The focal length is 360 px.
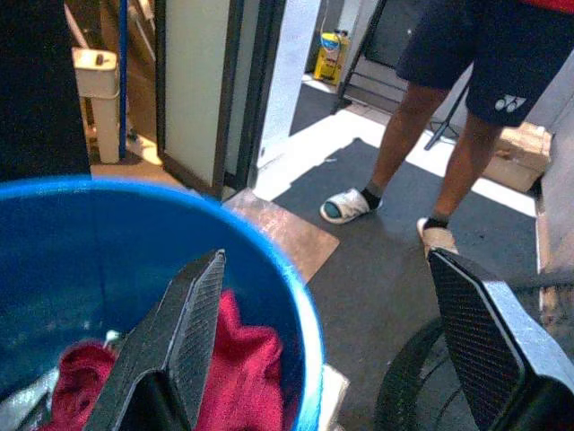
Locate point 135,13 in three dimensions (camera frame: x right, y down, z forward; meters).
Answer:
(-0.467, -0.621, 1.131)

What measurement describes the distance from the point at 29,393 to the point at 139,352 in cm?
41.6

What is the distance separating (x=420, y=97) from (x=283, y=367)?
0.975 m

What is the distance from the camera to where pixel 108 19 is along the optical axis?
3.872 feet

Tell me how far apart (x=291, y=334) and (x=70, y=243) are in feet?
0.736

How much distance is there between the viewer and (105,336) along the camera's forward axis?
0.425 metres

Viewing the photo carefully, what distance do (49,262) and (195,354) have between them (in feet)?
1.049

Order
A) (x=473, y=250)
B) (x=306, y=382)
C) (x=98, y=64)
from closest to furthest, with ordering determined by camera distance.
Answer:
(x=306, y=382) → (x=98, y=64) → (x=473, y=250)

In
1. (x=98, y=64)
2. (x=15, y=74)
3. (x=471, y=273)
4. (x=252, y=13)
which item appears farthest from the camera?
(x=98, y=64)

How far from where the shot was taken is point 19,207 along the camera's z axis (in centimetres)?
29.1

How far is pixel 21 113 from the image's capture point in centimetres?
31.3

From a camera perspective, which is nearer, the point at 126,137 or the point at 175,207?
the point at 175,207

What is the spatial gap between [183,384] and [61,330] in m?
0.392

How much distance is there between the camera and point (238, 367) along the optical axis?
25.1 cm

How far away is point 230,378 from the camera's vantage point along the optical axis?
0.801 ft

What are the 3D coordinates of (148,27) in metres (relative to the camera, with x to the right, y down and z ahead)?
(-0.441, -0.596, 1.165)

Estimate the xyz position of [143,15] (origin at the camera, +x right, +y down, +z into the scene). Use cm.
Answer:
(-44.8, -62.0, 113.9)

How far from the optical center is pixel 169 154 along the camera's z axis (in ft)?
4.172

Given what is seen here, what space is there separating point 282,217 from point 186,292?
1.133 m

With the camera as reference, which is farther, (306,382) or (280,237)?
(280,237)

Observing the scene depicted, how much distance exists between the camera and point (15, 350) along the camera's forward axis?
0.358 m

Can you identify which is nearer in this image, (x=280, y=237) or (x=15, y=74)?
(x=15, y=74)

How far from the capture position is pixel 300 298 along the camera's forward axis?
0.837 feet
